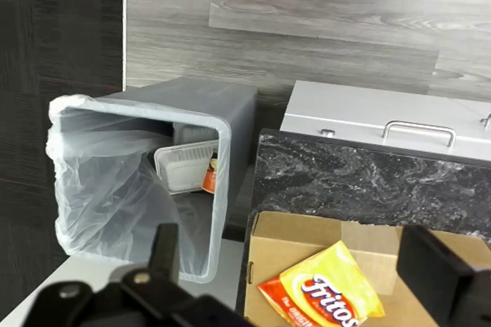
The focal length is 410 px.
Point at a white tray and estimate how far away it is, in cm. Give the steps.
Pixel: (186, 167)
Endpoints: (185, 144), (192, 191)
Span in the image = sqrt((192 - 185)^2 + (191 - 144)^2) = 48 px
True span: about 14.3 cm
Distance = focal length * true span / span in the image = 410 * 14.3 / 48 = 122.1 cm
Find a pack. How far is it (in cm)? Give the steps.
Pixel: (328, 284)
Endpoints: (286, 319), (364, 276)
Span in the image = sqrt((364 - 286)^2 + (319 - 276)^2) = 89 px
True span: about 12.4 cm
Distance = focal length * true span / span in the image = 410 * 12.4 / 89 = 57.1 cm
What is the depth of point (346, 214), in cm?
61.1
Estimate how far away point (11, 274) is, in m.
2.145
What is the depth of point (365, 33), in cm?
137.4
